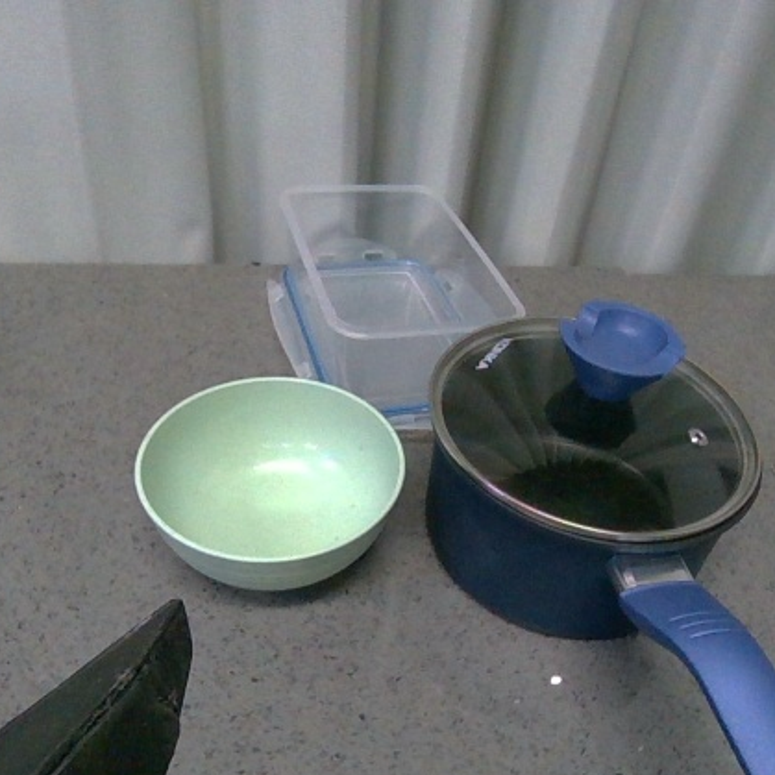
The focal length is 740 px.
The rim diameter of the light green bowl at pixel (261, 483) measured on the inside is 5 inches.
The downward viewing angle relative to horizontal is 36°.
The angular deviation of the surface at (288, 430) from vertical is 24°.
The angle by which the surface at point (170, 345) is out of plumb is 90°.
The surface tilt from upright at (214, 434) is 24°.
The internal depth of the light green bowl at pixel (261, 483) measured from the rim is 2 inches.
